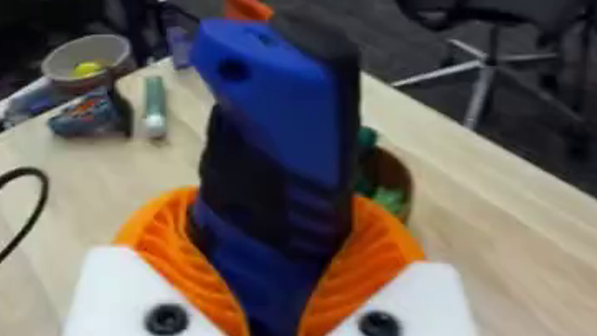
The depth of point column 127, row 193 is 30 inches.
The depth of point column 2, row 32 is 93 inches.
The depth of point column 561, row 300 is 24 inches.
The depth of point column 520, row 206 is 28 inches.
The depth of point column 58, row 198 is 30 inches.
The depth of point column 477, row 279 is 25 inches.
